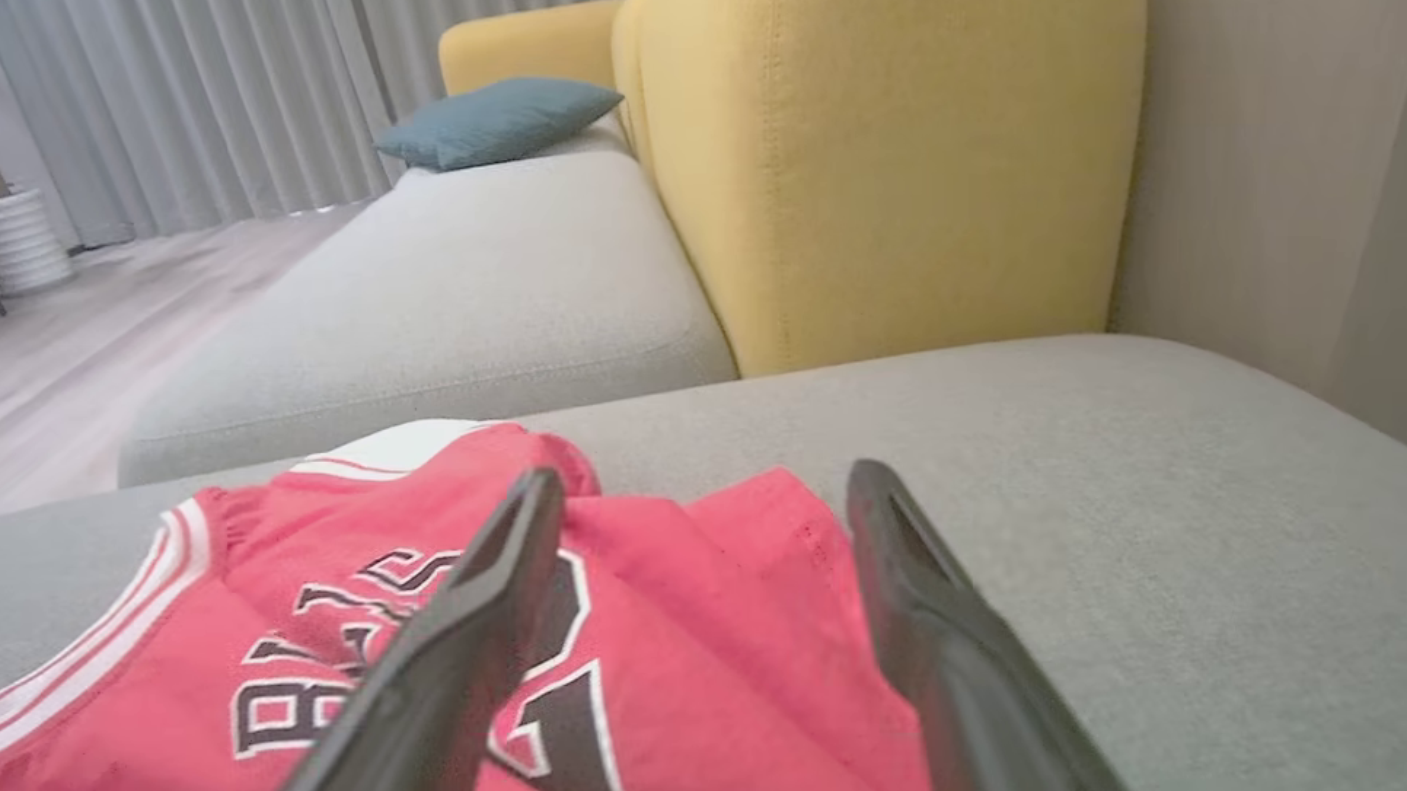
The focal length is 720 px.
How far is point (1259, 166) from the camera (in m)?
0.46
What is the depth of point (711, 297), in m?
0.77
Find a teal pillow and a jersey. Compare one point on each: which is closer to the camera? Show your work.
Teal pillow: at (490, 126), depth ≈ 157.7 cm
Jersey: at (702, 766), depth ≈ 18.5 cm
Comparison: 18.5 < 157.7
Answer: jersey
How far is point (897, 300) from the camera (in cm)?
55.9
